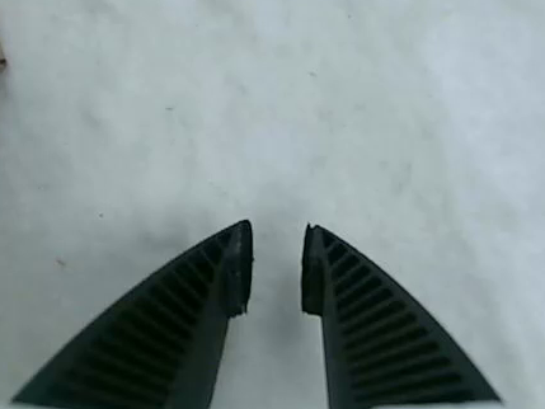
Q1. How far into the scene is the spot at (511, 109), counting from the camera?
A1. 14.8 centimetres from the camera.

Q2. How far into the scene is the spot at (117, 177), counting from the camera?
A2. 15.7 centimetres from the camera.

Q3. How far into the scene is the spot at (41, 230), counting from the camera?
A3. 15.8 centimetres from the camera.

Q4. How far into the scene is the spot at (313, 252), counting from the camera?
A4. 12.5 centimetres from the camera.

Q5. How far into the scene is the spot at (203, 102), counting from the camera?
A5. 15.5 centimetres from the camera.

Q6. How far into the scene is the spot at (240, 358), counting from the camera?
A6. 15.2 centimetres from the camera.

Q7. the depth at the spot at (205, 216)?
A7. Approximately 15.4 centimetres.

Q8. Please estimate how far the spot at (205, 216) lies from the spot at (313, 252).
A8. Around 4.0 centimetres.

